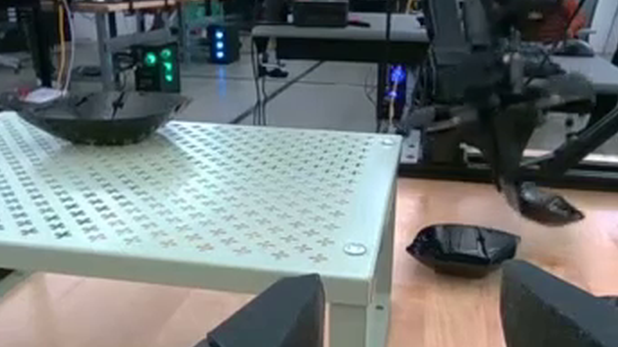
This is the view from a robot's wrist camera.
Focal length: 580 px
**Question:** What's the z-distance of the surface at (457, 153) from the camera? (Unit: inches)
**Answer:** 29.7

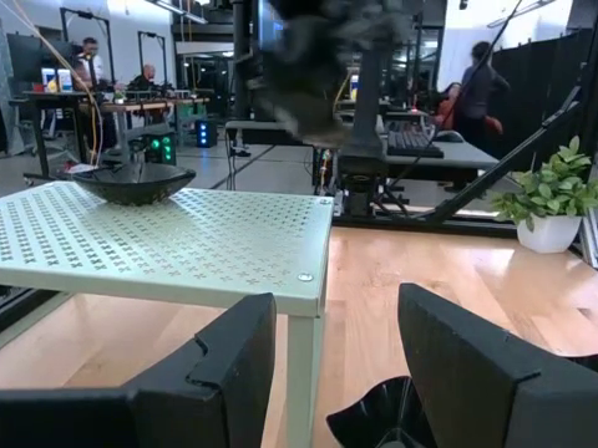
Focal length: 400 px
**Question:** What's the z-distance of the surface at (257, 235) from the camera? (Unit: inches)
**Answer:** 12.1

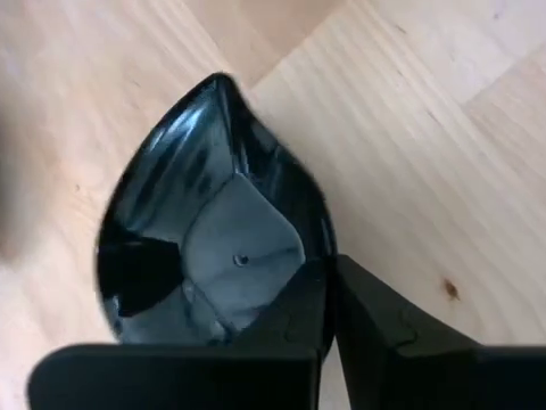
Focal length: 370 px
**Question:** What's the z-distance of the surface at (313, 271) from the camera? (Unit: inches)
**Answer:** 3.6

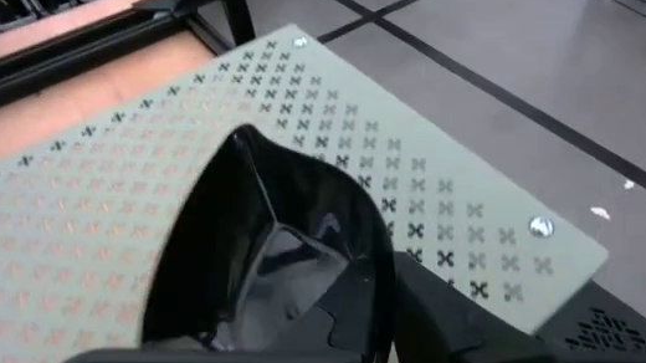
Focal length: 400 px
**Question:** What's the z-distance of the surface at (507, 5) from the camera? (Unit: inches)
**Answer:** 84.8

